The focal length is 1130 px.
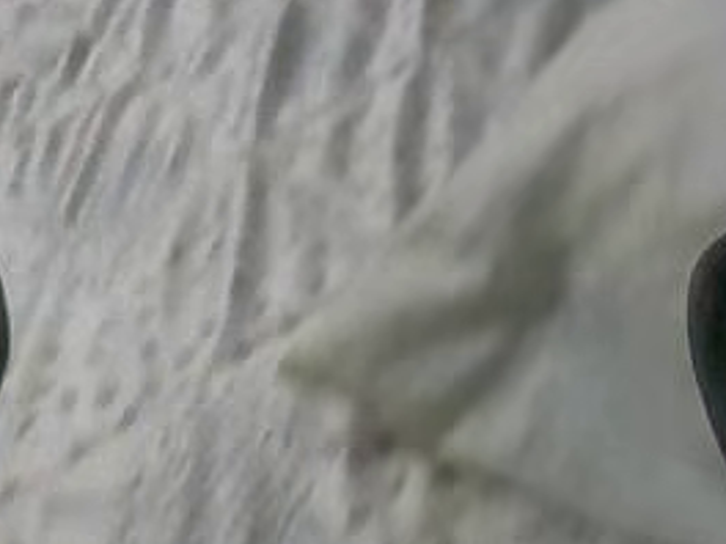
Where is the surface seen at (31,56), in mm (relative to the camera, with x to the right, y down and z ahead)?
(-170, -111, 564)

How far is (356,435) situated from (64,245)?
0.158 m

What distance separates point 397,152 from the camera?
1.534 feet

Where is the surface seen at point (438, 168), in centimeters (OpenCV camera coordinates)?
(3.0, -4.2, 45.6)

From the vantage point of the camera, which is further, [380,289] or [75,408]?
[75,408]

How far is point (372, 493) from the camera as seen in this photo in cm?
34.6

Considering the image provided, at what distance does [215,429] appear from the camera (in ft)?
1.214

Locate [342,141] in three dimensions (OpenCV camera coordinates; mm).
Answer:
(-9, -56, 477)

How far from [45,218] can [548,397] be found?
0.239m

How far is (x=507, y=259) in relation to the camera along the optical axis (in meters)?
0.311

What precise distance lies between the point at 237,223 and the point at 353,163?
0.184 feet

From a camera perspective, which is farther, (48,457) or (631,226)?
(48,457)

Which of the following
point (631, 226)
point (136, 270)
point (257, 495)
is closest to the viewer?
point (631, 226)

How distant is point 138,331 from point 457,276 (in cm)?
14.3

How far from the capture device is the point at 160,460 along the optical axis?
36.4cm

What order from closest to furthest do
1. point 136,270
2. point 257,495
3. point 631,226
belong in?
point 631,226
point 257,495
point 136,270

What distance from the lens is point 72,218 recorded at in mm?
460

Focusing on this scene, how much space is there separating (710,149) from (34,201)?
0.297 m

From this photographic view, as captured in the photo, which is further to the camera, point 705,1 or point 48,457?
point 48,457

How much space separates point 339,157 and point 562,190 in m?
0.184

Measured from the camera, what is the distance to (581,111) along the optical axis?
29.5 cm

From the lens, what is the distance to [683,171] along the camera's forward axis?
0.278 meters

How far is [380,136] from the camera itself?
47.7 centimetres
